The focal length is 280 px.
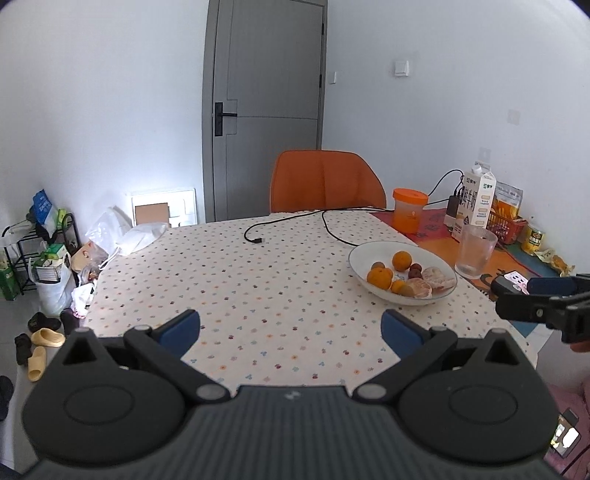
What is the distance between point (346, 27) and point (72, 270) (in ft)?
7.98

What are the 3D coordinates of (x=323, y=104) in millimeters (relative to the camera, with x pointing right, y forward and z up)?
(237, 1860, 1064)

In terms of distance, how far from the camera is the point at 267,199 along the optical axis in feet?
6.64

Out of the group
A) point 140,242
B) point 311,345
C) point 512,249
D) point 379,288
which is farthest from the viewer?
point 512,249

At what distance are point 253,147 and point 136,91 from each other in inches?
36.47

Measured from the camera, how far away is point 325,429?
4.7 cm

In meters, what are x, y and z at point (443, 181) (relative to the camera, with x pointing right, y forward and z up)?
(0.664, 1.042, 0.280)

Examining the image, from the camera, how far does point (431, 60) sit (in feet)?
3.00

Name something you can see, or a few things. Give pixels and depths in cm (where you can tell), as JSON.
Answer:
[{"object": "white bowl", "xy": [358, 254], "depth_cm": 51.1}, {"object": "milk carton", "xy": [475, 198], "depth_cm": 59.4}, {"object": "orange chair", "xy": [327, 181], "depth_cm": 104.2}, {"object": "black cable", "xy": [257, 240]}, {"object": "ribbed glass", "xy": [474, 252]}, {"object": "orange-lidded jar", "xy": [409, 211], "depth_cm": 68.7}]

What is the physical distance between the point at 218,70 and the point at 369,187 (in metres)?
1.30

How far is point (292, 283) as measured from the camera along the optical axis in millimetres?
472

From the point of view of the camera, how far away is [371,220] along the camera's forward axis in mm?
776

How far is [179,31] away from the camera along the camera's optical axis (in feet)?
4.19

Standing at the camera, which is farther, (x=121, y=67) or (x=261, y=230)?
(x=121, y=67)

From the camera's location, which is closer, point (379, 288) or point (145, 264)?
point (379, 288)

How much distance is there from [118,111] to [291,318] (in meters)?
1.78

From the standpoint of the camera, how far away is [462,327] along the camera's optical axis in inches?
14.36

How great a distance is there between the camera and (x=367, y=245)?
538mm
